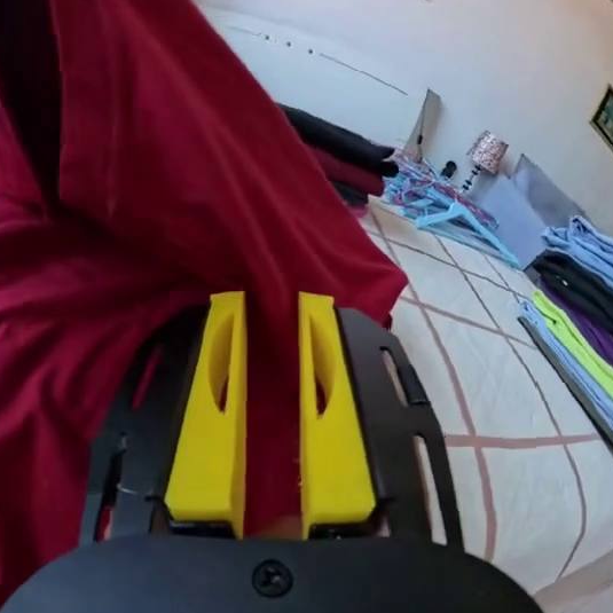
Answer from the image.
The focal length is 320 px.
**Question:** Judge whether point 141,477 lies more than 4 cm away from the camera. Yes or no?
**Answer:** Yes.

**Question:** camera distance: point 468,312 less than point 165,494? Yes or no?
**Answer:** No.

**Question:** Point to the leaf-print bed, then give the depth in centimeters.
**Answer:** Not in view.

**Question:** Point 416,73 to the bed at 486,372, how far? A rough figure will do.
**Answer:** About 230 cm.

